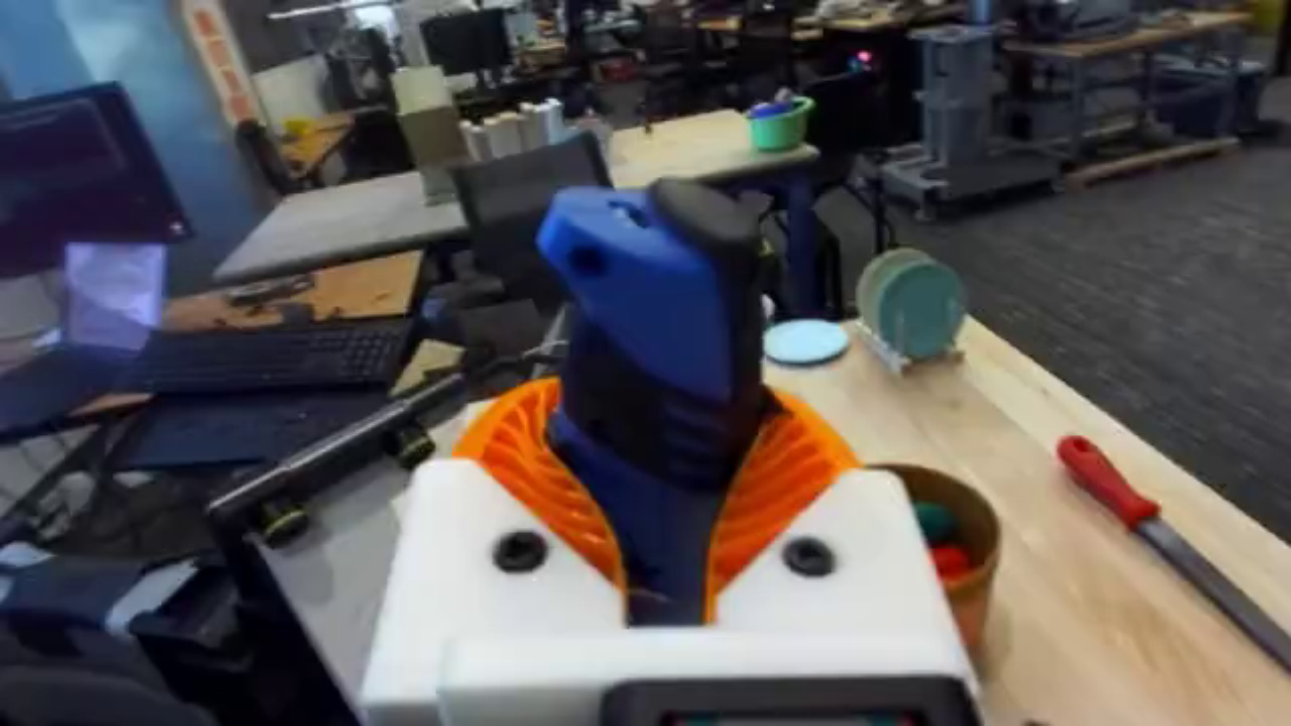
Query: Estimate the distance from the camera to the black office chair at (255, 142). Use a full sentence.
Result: Judging by eye, the black office chair at (255, 142) is 3.108m from the camera.
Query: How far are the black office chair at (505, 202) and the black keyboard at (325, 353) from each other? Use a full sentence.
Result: The real-world distance between the black office chair at (505, 202) and the black keyboard at (325, 353) is approximately 1.119m.
